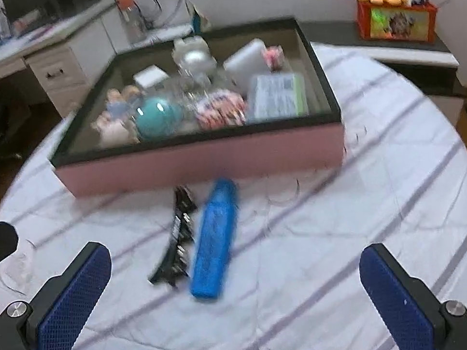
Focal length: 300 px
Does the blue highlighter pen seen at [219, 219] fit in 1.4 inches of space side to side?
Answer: yes
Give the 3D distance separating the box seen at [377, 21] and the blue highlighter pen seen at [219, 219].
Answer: Close to 110.4 centimetres.
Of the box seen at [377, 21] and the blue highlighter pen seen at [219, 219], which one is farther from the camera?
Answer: The box is the farther one.
